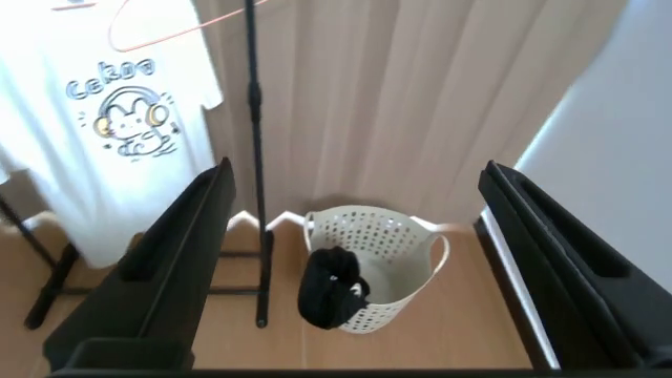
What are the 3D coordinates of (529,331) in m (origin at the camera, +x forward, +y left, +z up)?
(1.237, -0.729, -0.537)

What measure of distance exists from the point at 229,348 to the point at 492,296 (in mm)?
1034

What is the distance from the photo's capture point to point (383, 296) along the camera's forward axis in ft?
4.257

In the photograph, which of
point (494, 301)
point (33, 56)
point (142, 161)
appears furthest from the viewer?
point (494, 301)

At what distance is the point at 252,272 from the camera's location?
1337mm

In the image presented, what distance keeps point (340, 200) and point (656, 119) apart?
0.991 metres

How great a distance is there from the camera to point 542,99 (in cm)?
113.3

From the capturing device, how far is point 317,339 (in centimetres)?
118.2

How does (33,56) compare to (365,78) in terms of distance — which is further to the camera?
(365,78)

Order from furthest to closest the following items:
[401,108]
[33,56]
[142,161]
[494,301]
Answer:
[494,301] > [401,108] > [142,161] > [33,56]

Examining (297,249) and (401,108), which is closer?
(401,108)

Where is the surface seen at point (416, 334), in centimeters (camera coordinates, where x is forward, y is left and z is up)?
(123.2, -30.8, -54.1)

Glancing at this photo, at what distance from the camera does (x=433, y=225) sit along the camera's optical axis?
1.596 metres

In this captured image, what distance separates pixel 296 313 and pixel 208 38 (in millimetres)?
945

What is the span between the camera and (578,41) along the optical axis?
0.993 meters

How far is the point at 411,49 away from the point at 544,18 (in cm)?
37.1

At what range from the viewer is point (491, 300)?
1366 mm

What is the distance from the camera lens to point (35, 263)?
126.7cm

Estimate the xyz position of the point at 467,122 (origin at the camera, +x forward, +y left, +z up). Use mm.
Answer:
(1171, -468, 219)

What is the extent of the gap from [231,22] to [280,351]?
1.022 m

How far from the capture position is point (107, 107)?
0.711 m

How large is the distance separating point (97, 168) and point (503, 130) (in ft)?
4.071
